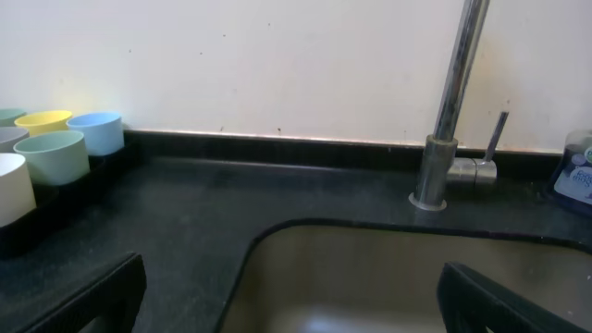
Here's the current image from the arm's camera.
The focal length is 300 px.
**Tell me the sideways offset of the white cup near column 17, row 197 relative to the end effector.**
left 30.8 cm

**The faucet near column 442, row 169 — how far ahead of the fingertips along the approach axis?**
about 26.2 cm

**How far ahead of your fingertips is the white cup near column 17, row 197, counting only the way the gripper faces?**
about 19.6 cm

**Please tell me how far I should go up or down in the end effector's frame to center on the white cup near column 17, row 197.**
down 10.9 cm

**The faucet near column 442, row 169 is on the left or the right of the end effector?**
right

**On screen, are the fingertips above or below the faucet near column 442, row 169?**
below

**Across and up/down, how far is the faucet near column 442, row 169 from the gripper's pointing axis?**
right 18.0 cm, then down 10.5 cm

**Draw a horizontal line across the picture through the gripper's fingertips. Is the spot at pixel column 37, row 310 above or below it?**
below

